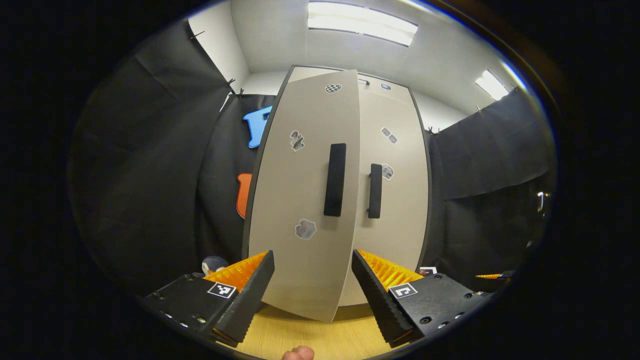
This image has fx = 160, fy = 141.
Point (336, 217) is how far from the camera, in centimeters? 30.1 cm
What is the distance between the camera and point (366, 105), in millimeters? 421 mm
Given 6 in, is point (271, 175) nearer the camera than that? No
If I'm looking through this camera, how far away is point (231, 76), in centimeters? 113.4 cm
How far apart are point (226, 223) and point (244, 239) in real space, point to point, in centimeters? 48.9 cm
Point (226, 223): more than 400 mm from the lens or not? Yes
